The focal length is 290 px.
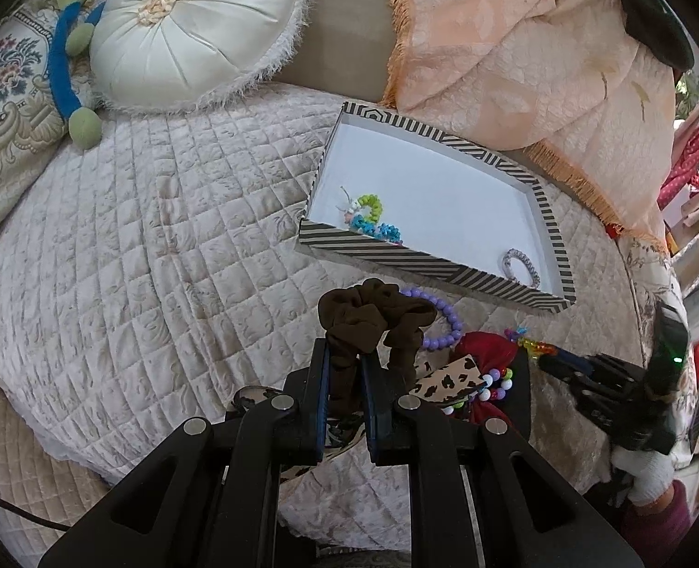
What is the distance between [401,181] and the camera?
0.326 m

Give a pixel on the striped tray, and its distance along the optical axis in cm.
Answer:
[392, 255], 24.9 cm

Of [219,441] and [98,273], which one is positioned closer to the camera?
[219,441]

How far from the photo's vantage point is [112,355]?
0.169 metres

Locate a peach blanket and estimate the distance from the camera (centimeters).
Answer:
(531, 72), 30.6 centimeters

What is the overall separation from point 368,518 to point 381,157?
38.6 cm

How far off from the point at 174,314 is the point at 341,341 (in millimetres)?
164

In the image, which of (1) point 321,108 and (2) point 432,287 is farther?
(1) point 321,108

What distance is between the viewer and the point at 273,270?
0.789 feet

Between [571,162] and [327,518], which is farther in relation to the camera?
[571,162]

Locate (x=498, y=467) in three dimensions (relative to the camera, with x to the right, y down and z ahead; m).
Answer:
(0.035, 0.042, 0.049)

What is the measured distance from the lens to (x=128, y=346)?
0.177 metres

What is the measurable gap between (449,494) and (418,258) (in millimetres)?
213

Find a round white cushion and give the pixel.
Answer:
(189, 39)

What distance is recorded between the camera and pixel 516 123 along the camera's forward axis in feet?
1.234

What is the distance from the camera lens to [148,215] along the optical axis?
0.762 ft

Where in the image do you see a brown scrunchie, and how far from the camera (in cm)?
[369,308], 12.1 cm

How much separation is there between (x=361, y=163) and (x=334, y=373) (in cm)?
28.3

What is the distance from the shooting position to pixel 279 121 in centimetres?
34.4

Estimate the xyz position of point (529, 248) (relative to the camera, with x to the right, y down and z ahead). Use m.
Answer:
(0.247, -0.048, 0.335)

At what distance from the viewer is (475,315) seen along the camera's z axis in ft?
0.875
